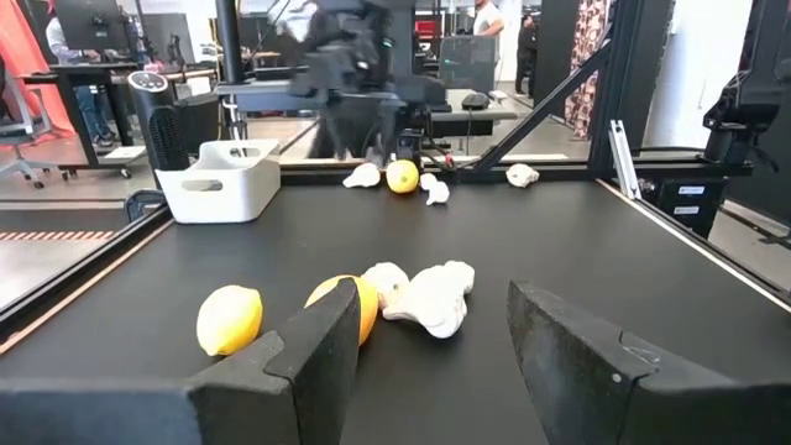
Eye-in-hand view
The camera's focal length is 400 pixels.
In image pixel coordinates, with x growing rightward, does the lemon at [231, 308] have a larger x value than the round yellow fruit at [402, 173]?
no
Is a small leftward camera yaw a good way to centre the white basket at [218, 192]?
yes
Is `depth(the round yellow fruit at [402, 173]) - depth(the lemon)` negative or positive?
positive
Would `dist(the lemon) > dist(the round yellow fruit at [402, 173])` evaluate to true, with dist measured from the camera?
no
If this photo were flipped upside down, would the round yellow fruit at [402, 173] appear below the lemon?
yes
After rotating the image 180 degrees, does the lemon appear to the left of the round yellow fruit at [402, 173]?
no
